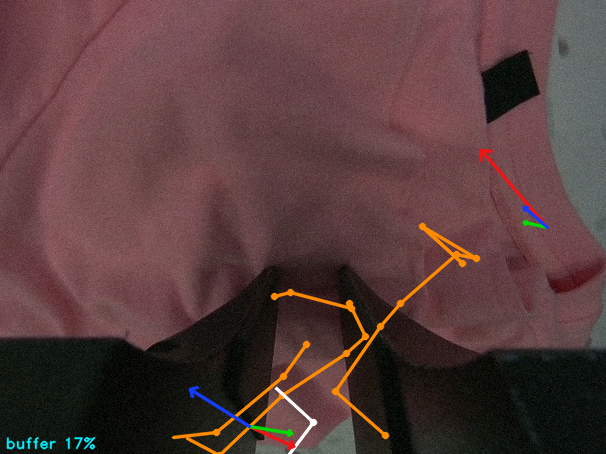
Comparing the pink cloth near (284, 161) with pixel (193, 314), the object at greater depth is pixel (193, 314).
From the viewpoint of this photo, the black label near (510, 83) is 0.116 m away.
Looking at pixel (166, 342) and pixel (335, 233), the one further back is pixel (335, 233).
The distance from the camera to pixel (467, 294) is 0.137 m.
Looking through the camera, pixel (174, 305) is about 0.146 m away.
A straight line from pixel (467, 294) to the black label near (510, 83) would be 0.073 m long.
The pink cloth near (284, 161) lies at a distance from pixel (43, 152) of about 0.086 m.
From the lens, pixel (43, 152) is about 0.131 m away.
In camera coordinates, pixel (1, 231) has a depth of 0.139 m.
